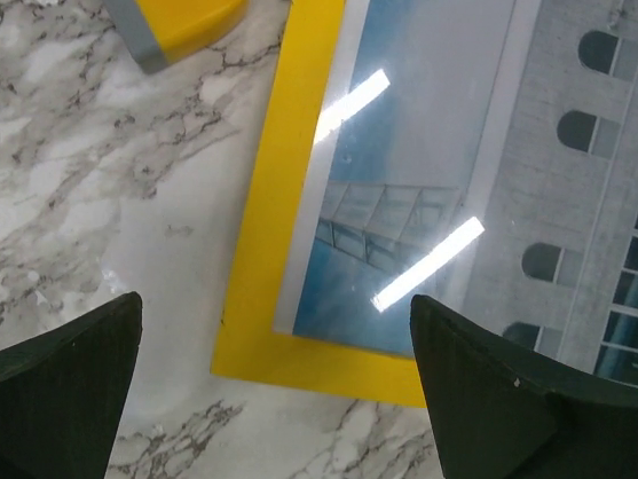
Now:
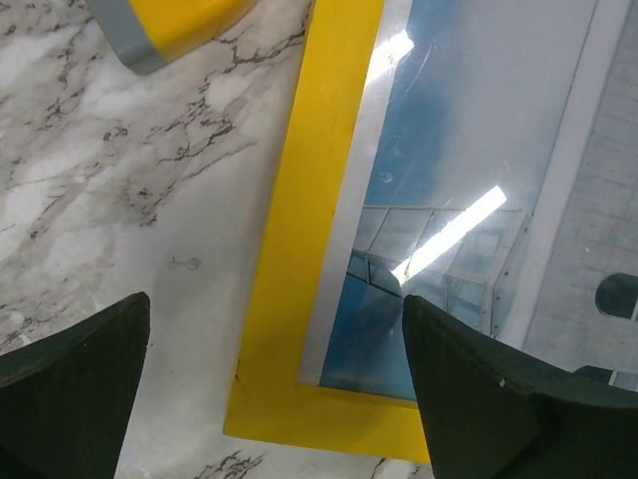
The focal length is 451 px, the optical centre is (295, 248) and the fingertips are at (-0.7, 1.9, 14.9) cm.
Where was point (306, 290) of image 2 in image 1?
[280, 249]
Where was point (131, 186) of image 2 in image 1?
[135, 164]
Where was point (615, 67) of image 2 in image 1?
[526, 75]
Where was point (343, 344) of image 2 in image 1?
[312, 300]
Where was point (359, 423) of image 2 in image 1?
[328, 369]
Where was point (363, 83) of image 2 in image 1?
[325, 83]
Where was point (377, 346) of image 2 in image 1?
[341, 301]
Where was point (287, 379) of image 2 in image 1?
[265, 329]
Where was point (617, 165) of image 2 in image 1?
[533, 153]
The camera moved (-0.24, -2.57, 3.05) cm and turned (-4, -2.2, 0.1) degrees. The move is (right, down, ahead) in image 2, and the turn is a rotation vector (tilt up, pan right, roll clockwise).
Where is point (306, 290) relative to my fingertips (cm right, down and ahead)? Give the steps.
Match in image 1: (280, 249)
Lens distortion: small
Corrected for the turn = (280, 249) rotated by (4, 2.2, -0.1) degrees = (297, 217)
Disparity in y = 217 - 290 = -73 px
Pixels from centre = 217 - 248 = -31 px
Depth = (focal length * move down - pixels from centre * move ahead) / disparity = (451 * (-2.57) - (-31) * 3.05) / (-73) = (-1159.07 - (-94.55)) / (-73) = -1064.52 / (-73) = 14.6 cm
Right of the camera = (x - centre x) * depth / focal length = (306 - 295) * 14.6 / 451 = 0.4 cm
Down from the camera = (y - centre y) * depth / focal length = (290 - 248) * 14.6 / 451 = 1.4 cm
From the fingertips = (right, down, depth) - fingertips = (0.4, 1.4, 14.6) - (-0.7, 1.9, 14.9) = (1.1, -0.5, -0.3) cm
Between the fingers? yes
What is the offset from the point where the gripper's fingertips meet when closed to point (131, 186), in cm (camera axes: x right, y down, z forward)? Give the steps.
Match in image 1: (135, 164)
Lens distortion: small
Corrected for the turn = (135, 164) rotated by (4, 2.2, -0.1) degrees = (152, 133)
Disparity in y = 133 - 186 = -53 px
Pixels from centre = 133 - 248 = -115 px
Depth = (focal length * move down - pixels from centre * move ahead) / disparity = (451 * (-2.57) - (-115) * 3.05) / (-53) = (-1159.07 - (-350.75)) / (-53) = -808.32 / (-53) = 15.3 cm
Right of the camera = (x - centre x) * depth / focal length = (131 - 295) * 15.3 / 451 = -5.6 cm
Down from the camera = (y - centre y) * depth / focal length = (186 - 248) * 15.3 / 451 = -2.1 cm
From the fingertips = (right, down, depth) - fingertips = (-5.6, -2.1, 15.3) - (-0.7, 1.9, 14.9) = (-4.9, -4.0, 0.4) cm
Between the fingers? no
